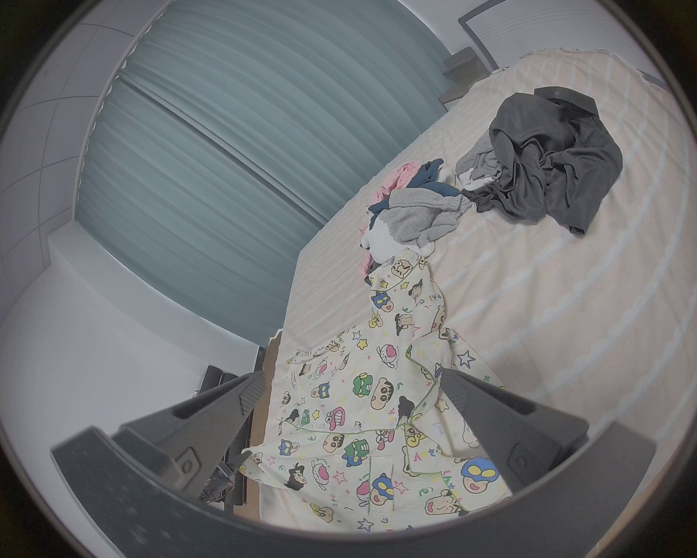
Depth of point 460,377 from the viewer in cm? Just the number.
7.2
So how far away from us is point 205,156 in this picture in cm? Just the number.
97.9
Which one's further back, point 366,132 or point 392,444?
point 366,132
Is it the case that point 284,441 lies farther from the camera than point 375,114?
No.
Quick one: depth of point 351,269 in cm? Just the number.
62.8
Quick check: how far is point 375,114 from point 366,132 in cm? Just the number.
14.8
